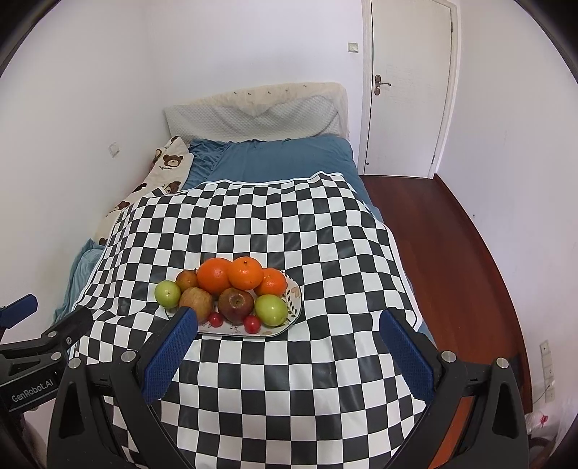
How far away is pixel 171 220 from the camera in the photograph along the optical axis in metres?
0.50

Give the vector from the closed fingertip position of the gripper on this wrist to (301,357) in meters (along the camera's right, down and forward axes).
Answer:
(0.022, 0.144, 0.194)

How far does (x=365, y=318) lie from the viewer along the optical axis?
1.149 feet

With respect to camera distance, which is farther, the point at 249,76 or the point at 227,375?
the point at 249,76

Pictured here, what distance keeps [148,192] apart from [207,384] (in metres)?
1.32

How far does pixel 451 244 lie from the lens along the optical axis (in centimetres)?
139.3

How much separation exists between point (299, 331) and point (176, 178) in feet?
4.49

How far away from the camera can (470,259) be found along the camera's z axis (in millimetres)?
1280

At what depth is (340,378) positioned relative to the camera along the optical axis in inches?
11.33

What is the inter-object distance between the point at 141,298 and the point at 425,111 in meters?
2.31

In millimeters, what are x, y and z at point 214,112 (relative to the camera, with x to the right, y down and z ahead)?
(-590, -1078, 1500)

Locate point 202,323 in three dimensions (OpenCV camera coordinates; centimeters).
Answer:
(-15.5, 14.3, 36.8)

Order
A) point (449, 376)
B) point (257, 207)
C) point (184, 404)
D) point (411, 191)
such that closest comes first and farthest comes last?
1. point (449, 376)
2. point (184, 404)
3. point (257, 207)
4. point (411, 191)

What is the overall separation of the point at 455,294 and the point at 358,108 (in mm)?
1611

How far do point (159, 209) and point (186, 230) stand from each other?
110 mm

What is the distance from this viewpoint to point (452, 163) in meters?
1.60

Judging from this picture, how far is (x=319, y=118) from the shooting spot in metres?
1.53

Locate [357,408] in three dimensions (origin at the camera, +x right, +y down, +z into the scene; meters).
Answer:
(0.104, 0.244, 0.252)

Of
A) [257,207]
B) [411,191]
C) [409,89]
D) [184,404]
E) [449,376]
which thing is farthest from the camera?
[411,191]

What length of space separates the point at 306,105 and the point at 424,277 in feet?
4.93

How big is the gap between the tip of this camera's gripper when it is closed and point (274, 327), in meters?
0.26

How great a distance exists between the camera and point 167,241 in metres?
0.47

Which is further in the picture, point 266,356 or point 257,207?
point 257,207

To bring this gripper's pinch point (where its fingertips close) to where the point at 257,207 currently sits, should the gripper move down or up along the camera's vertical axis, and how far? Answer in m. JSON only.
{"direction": "up", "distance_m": 0.129}

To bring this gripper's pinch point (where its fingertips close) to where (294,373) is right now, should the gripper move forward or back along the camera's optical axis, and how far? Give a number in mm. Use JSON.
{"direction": "forward", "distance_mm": 178}

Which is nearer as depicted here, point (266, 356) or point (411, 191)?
point (266, 356)

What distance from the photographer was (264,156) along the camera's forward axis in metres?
1.47
